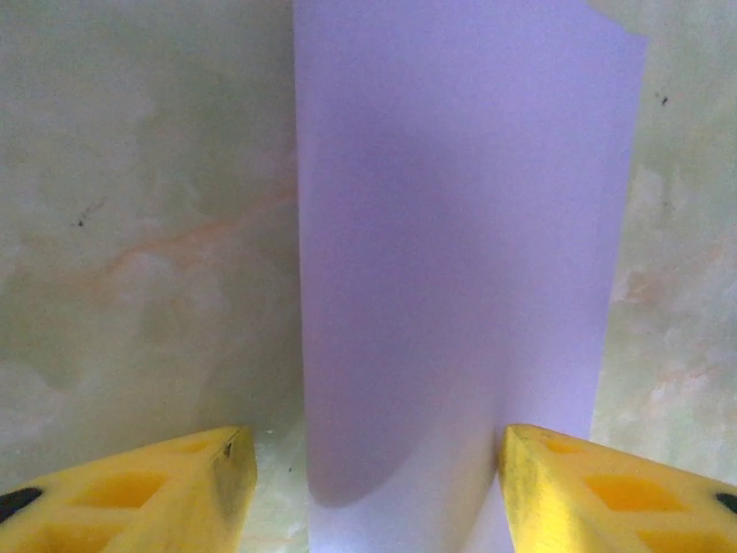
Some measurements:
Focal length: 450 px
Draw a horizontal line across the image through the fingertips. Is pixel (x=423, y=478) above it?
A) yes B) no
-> B
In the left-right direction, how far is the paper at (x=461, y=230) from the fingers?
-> 18 mm right
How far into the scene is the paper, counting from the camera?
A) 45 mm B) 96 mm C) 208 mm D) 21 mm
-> B
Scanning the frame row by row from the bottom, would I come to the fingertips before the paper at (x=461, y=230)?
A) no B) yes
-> B
